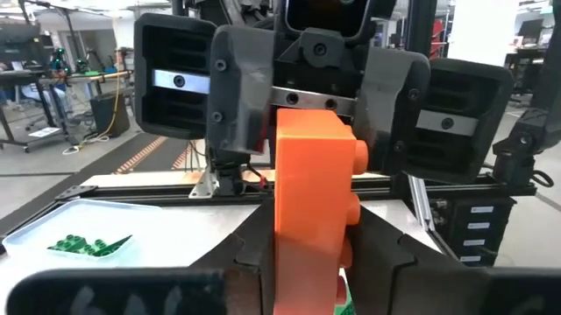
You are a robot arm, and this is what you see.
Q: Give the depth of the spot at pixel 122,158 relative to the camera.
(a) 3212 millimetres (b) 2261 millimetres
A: a
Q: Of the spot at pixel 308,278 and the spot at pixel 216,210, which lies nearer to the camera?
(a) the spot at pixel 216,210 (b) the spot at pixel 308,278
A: b
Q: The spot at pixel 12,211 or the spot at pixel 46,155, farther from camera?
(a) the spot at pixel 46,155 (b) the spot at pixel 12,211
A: a
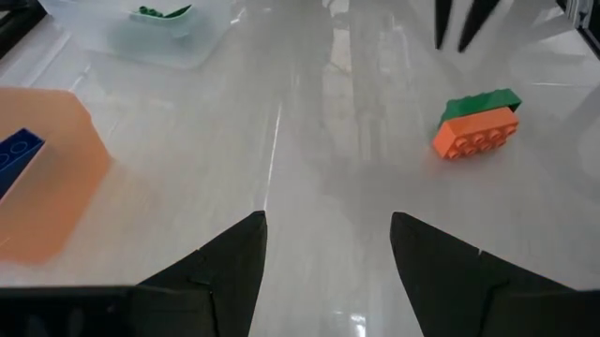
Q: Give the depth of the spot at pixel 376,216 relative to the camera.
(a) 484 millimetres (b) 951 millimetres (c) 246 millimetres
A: c
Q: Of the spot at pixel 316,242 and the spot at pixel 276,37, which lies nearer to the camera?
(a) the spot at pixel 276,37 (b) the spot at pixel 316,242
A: b
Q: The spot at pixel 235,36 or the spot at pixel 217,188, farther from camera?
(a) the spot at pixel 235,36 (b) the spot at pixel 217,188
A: a
